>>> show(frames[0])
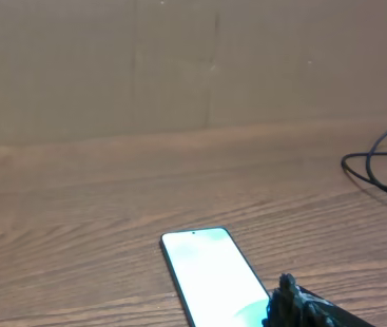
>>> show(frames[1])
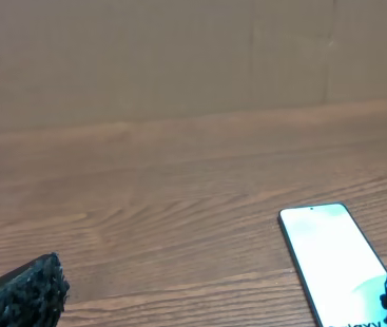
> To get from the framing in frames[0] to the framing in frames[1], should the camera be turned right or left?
left
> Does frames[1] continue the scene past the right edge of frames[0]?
no
